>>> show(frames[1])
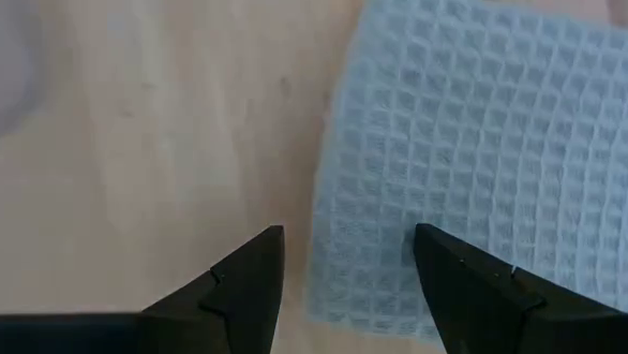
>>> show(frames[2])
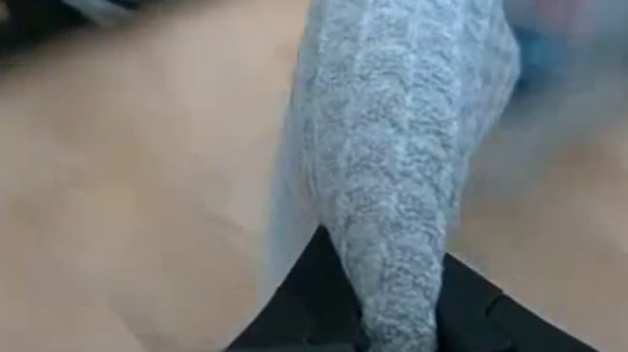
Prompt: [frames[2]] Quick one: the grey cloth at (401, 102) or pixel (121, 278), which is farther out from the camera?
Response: pixel (121, 278)

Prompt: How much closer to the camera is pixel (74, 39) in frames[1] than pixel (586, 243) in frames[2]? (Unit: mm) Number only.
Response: 193

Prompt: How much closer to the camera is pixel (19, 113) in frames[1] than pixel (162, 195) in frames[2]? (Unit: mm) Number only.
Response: 238

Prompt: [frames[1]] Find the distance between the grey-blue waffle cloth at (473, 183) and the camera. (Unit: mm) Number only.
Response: 111

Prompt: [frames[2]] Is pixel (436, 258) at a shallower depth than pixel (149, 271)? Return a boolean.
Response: true

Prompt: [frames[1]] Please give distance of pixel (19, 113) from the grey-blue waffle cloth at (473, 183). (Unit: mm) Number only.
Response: 152

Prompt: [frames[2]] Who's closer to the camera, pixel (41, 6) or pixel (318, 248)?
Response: pixel (318, 248)

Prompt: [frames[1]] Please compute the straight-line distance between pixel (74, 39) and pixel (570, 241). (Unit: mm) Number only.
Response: 180

